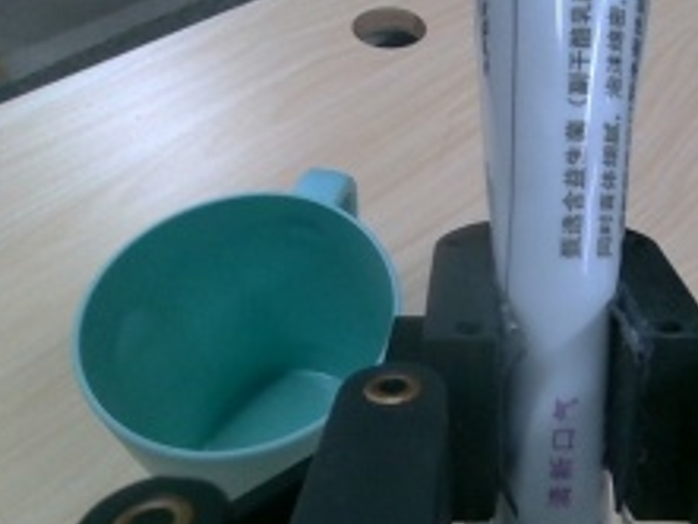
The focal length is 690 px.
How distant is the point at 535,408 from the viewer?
3.38 inches

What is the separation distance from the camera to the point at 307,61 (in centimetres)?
43.8

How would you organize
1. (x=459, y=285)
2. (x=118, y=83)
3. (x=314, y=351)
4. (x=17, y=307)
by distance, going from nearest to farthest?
(x=459, y=285), (x=314, y=351), (x=17, y=307), (x=118, y=83)

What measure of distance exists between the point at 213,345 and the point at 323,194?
0.07 m

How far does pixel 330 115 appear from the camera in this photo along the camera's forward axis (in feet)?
1.32

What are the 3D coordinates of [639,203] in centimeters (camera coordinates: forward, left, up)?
(34.5, -15.5, 3.1)

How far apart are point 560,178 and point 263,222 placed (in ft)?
0.52

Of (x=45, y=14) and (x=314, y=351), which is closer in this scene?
(x=314, y=351)

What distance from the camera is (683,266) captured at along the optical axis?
0.32 metres

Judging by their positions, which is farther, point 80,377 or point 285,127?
point 285,127

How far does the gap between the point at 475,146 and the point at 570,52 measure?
1.025 ft

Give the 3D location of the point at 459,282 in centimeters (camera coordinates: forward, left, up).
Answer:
(8.7, -1.4, -0.3)

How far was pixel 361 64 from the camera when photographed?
433mm

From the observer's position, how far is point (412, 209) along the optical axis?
1.158ft

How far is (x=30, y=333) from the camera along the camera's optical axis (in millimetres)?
319

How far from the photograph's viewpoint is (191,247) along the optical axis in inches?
8.90

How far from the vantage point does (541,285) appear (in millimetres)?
82

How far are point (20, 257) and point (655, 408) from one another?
328mm

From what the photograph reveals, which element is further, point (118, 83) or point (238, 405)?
point (118, 83)

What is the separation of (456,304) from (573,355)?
0.02 m

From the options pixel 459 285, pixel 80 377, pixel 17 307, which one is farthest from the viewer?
pixel 17 307

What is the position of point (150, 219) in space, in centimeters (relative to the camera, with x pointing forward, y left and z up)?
(35.7, 9.5, 2.1)

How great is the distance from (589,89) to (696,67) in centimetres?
41.3
